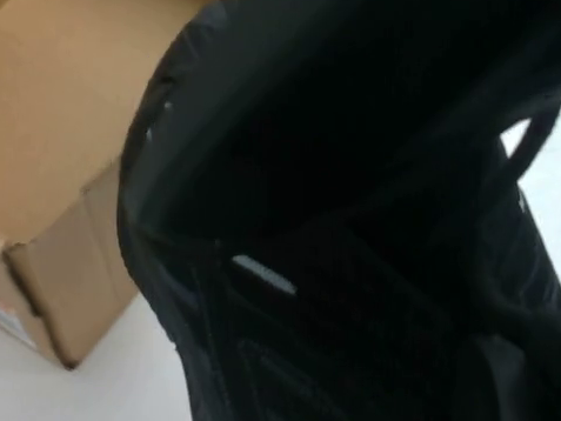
Along the camera's viewing axis, the spot at (44, 254) is 10.5 inches out.
Seen from the camera, the spot at (106, 22) lies at a depth of 19.0 inches.
Relative to the camera, the spot at (258, 360) sits at a depth of 3.7 inches.
The distance separating the spot at (44, 254) and the spot at (82, 276) is roughly 1.6 inches.
Comparing how far the spot at (275, 318) and the spot at (82, 276) are from the camera, the nearer is the spot at (275, 318).
From the lens, the spot at (46, 306) is about 11.4 inches away.
The spot at (151, 7) lies at roughly 19.3 inches from the camera.
